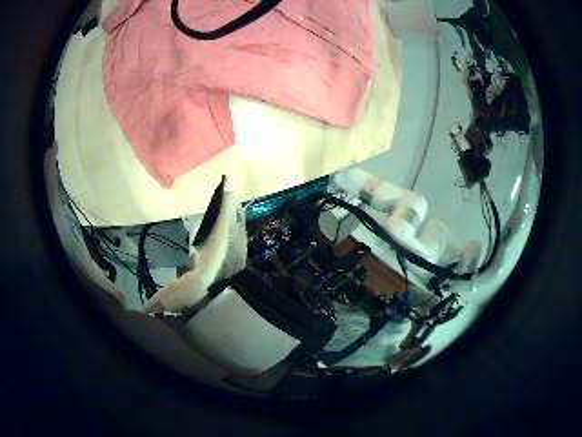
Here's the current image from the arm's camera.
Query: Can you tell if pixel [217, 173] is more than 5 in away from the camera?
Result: Yes
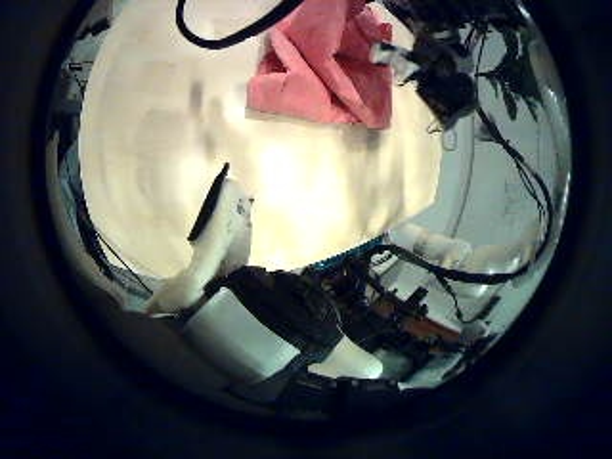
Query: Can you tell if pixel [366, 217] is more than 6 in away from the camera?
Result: Yes
